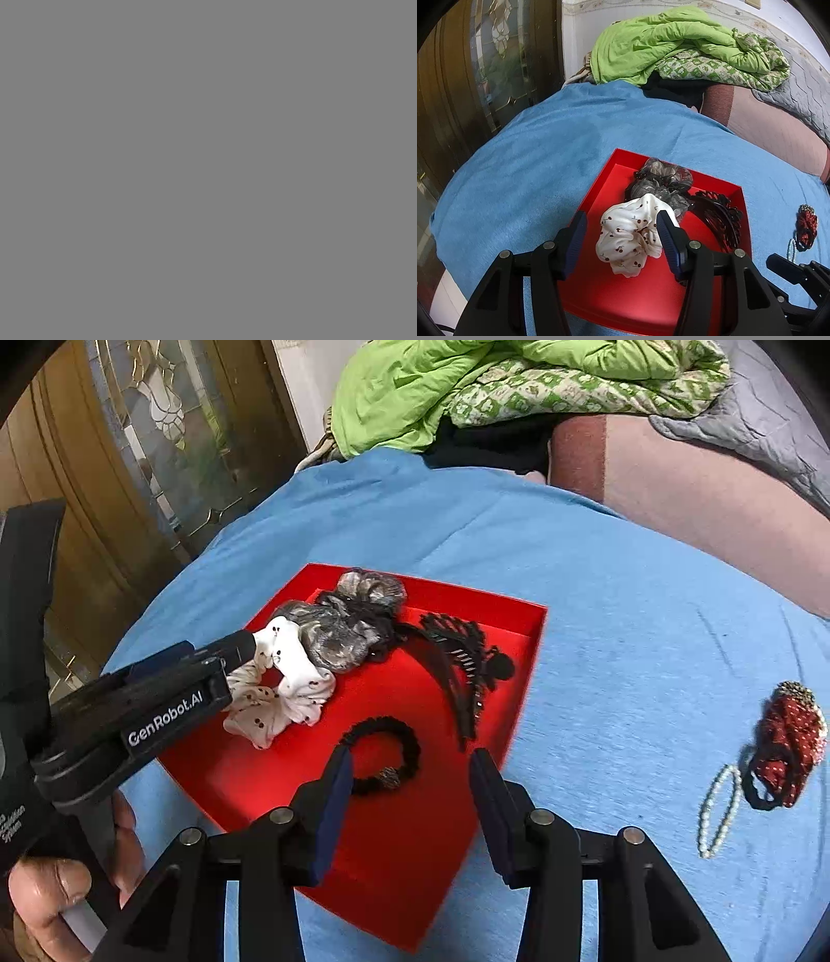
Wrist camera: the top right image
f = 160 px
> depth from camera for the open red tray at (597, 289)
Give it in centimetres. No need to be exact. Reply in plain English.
The z-distance from the camera to the open red tray at (597, 289) is 14 centimetres.
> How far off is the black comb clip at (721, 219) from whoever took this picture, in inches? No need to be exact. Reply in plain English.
The distance between the lens and the black comb clip at (721, 219) is 7 inches.
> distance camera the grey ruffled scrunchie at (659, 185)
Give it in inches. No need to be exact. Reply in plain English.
The range from the camera to the grey ruffled scrunchie at (659, 185) is 7 inches.
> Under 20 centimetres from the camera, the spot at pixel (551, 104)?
No.
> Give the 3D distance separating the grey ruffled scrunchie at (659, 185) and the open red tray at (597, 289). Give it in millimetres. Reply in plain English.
The open red tray at (597, 289) lies at a distance from the grey ruffled scrunchie at (659, 185) of about 143 millimetres.
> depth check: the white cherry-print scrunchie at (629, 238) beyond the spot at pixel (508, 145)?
No.
